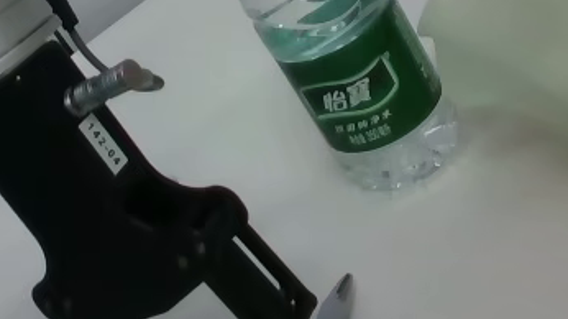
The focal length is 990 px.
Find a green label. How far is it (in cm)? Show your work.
Pixel: (371, 91)
Edges: (314, 115), (424, 53)
Size in the image = √((424 − 314)² + (115 − 53)²) = 126 px
Physical size ≈ 5.4 cm
Depth = focal length × physical size ÷ size in the image = 990 × 5.4 ÷ 126 = 42.4 cm
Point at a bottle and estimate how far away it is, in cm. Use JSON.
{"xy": [320, 4], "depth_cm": 40.2}
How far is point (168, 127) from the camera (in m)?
0.625
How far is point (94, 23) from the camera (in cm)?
85.2
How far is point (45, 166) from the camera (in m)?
0.325
